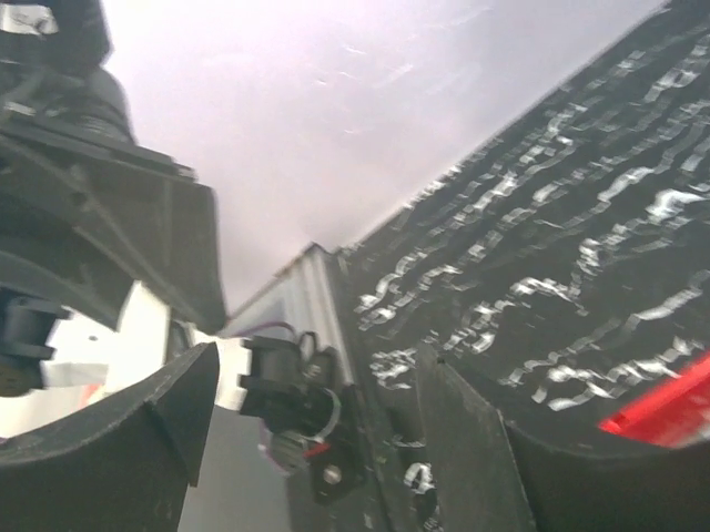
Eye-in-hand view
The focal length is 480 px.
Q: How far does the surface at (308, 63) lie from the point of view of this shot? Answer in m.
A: 0.632 m
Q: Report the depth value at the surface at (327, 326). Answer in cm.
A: 69.7 cm
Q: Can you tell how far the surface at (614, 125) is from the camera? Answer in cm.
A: 56.7 cm
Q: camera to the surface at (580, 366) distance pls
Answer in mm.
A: 445 mm
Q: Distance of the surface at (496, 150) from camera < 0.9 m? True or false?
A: True
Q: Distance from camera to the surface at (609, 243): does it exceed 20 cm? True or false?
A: True
